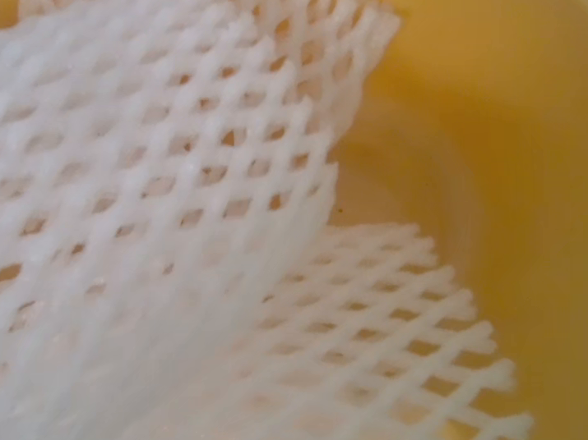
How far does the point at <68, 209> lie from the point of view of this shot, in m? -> 0.090
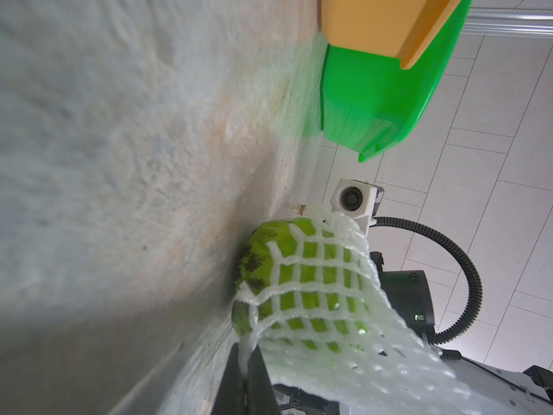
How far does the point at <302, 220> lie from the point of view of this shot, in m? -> 0.124
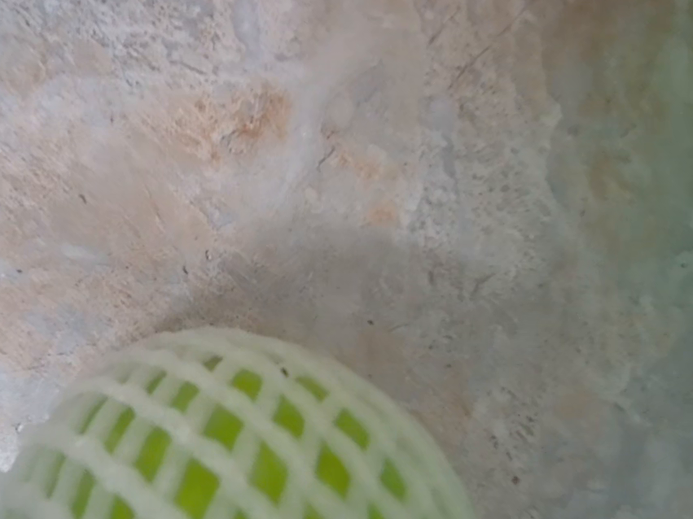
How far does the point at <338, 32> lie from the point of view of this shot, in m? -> 0.133
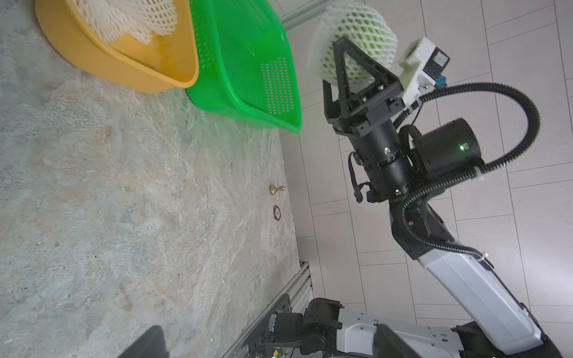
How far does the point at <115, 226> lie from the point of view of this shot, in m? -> 0.247
